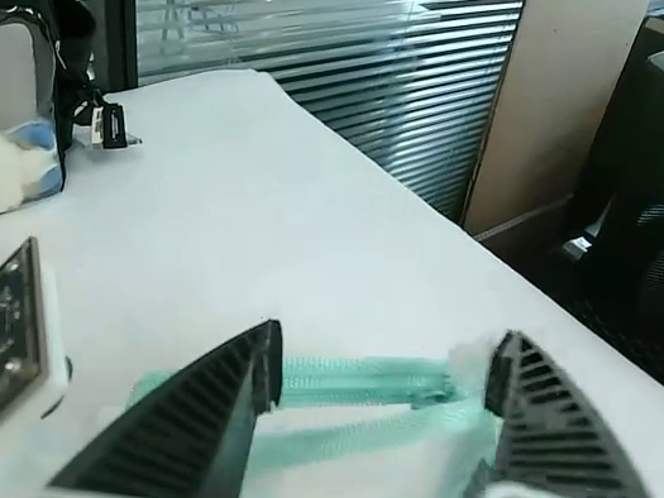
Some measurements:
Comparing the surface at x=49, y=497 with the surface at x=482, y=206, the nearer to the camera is the surface at x=49, y=497.
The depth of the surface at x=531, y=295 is 20.4 inches.
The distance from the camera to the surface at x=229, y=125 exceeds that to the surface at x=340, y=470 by 11.1 inches.
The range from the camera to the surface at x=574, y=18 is 43.2 inches.
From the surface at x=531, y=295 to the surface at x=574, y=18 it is 31.5 inches.
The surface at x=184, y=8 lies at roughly 27.5 inches from the camera.
